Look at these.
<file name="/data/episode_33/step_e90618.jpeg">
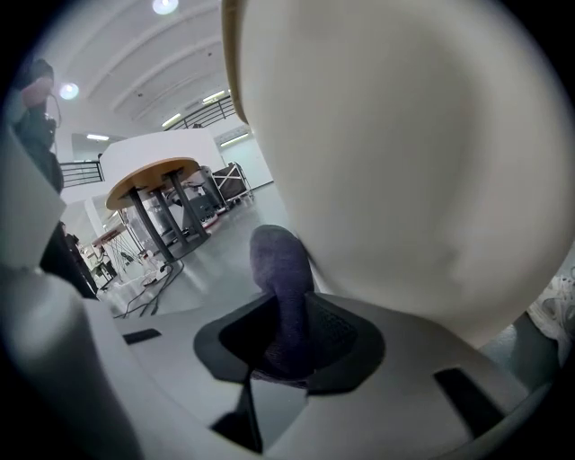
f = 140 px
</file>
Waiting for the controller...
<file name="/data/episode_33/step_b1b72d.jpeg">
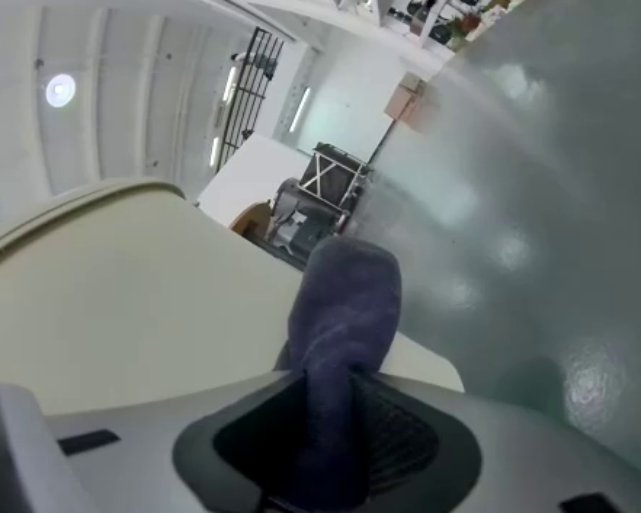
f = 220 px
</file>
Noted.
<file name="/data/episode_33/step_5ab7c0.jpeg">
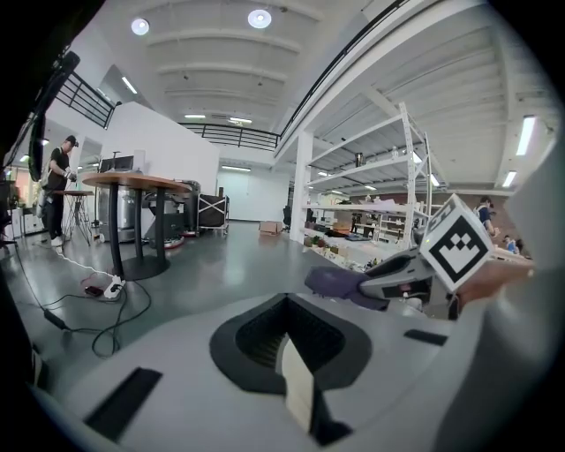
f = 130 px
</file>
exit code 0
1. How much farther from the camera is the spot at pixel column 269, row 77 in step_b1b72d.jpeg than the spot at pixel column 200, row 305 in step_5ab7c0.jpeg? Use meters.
3.33 m.
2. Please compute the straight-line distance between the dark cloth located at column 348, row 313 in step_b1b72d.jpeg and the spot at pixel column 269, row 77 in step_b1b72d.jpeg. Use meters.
5.66 m.
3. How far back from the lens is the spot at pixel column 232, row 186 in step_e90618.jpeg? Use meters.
2.33 m.
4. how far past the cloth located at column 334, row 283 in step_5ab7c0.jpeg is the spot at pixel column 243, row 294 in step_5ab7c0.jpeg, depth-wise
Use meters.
0.65 m.
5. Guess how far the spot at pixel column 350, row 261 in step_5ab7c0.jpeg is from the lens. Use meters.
1.78 m.
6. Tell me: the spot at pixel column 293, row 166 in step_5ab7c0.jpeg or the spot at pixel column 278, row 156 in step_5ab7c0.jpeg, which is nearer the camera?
The spot at pixel column 278, row 156 in step_5ab7c0.jpeg.
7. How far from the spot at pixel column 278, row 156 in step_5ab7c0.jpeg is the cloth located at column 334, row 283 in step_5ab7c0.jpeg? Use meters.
4.65 m.
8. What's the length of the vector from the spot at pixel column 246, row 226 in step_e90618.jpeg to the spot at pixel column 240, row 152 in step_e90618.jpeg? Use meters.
5.11 m.
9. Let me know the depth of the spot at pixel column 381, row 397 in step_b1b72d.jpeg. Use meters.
0.07 m.
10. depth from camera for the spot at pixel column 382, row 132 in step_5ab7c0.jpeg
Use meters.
1.05 m.
